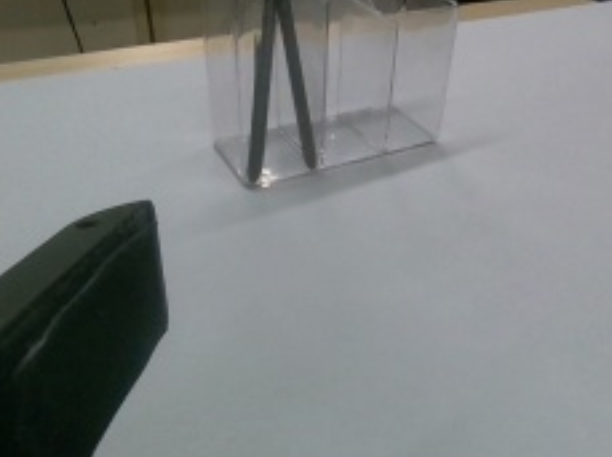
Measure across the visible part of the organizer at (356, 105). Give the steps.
Actual span ≈ 13.1 cm
Edge pixels: (210, 76), (450, 60)
Apparent span = √((450 − 210)² + (76 − 60)²) = 241 px
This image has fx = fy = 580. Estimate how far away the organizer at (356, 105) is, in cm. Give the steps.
Distance from the camera = focal length × actual span / apparent span = 580 × 13.1 / 241 = 31.5 cm
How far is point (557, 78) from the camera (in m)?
0.464
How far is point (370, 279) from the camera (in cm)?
25.4
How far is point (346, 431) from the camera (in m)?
0.192
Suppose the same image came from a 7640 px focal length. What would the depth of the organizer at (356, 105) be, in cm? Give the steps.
Distance from the camera = focal length × actual span / apparent span = 7640 × 13.1 / 241 = 415.3 cm
